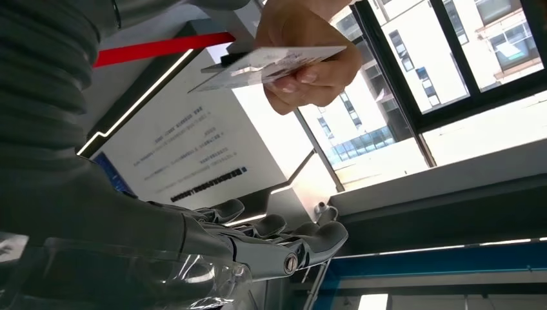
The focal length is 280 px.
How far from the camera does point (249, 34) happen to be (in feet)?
3.92

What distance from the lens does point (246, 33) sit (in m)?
1.20
